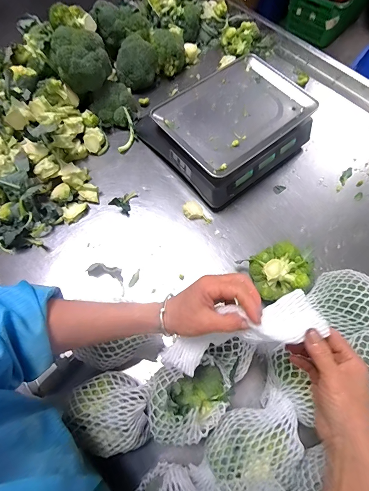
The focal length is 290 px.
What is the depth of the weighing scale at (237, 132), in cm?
72.0
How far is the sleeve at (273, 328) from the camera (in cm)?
35.5
